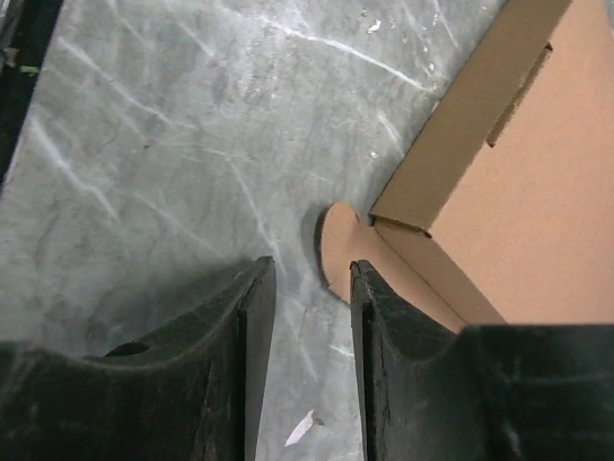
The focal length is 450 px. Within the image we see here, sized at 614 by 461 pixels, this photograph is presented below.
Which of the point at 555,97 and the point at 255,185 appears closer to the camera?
the point at 255,185

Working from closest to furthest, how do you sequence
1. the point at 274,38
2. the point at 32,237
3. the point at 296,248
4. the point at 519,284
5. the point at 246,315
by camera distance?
1. the point at 246,315
2. the point at 32,237
3. the point at 274,38
4. the point at 296,248
5. the point at 519,284

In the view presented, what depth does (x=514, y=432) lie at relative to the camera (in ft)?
0.098

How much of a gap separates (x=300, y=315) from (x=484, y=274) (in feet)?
0.243

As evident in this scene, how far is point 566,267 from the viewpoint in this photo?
20.7cm

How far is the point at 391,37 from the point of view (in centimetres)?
16.0

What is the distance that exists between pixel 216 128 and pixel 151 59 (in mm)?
26

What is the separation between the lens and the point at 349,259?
0.568 feet

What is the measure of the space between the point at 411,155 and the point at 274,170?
59 mm

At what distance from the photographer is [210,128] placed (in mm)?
133

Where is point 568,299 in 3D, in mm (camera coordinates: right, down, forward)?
(131, 35, 216)

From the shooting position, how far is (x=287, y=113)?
0.477 ft

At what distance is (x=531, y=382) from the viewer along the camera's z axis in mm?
32

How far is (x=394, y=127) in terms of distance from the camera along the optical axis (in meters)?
0.172

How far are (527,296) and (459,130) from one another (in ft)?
0.277

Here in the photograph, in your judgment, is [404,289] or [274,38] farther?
[404,289]

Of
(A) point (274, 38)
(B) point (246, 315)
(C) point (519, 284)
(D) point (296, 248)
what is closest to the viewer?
(B) point (246, 315)

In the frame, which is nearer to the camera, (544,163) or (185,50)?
(185,50)

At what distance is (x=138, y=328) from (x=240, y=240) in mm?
41

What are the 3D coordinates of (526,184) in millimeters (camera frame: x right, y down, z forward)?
(89, -18, 174)

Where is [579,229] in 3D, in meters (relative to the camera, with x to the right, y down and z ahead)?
(0.132, 0.000, 0.207)

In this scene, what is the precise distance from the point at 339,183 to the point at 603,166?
5.48 inches

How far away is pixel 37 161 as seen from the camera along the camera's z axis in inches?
4.42
